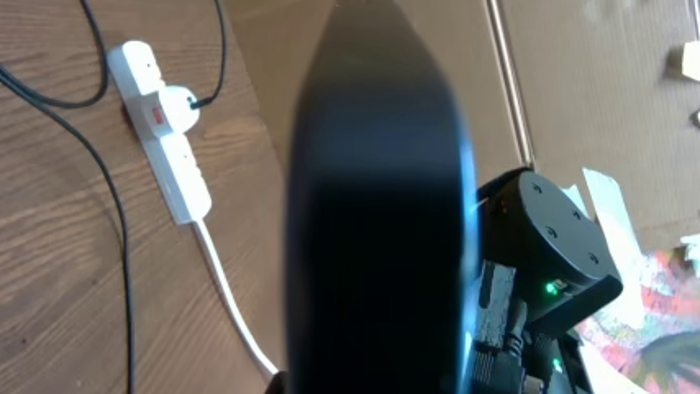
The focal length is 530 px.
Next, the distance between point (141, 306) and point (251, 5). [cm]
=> 60.5 cm.
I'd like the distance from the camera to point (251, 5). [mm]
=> 937 mm.
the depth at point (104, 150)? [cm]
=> 52.9 cm.
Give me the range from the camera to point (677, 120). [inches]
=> 34.7 in.
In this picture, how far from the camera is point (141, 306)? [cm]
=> 52.4 cm.
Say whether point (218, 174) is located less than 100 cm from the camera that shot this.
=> Yes.
